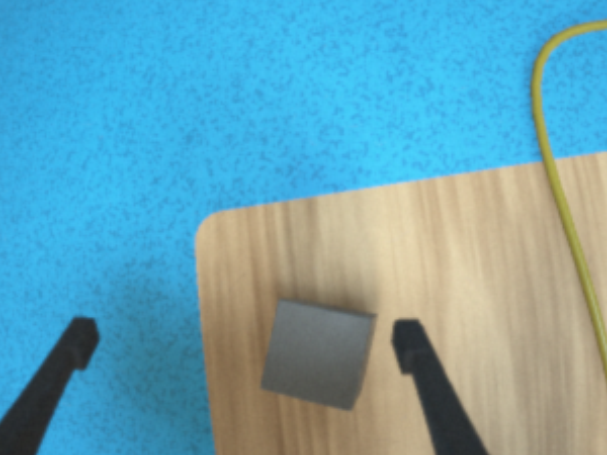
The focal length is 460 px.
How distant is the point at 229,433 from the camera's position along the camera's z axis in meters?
0.202

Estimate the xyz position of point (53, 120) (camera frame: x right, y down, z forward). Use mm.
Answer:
(-157, -66, 255)

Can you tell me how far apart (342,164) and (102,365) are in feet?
0.533

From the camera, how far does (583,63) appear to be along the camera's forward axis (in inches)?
7.41

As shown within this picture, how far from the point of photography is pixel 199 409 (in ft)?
0.680

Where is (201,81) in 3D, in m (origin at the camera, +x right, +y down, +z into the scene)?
(-0.054, -0.077, 0.233)

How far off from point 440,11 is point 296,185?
11.6cm

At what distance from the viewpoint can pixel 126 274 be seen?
22.6 centimetres

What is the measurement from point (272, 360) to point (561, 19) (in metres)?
0.214

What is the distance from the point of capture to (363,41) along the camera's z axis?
0.215 m

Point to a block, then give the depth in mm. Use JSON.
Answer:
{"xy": [318, 352], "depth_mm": 164}

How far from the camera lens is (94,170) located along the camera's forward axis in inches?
9.48

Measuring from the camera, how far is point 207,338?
21.1 centimetres

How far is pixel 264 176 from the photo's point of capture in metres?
0.217
